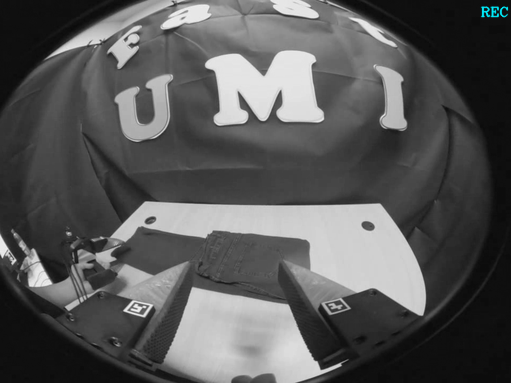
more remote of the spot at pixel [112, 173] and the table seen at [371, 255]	the spot at pixel [112, 173]
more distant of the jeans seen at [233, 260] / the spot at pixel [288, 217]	the spot at pixel [288, 217]
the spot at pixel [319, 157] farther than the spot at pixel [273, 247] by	11 cm
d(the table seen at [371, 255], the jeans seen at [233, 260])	41 cm
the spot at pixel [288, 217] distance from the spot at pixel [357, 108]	51 cm
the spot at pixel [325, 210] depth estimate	63 cm
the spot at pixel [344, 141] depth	49 cm
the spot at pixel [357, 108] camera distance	42 cm
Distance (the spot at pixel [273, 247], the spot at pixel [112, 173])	87 cm
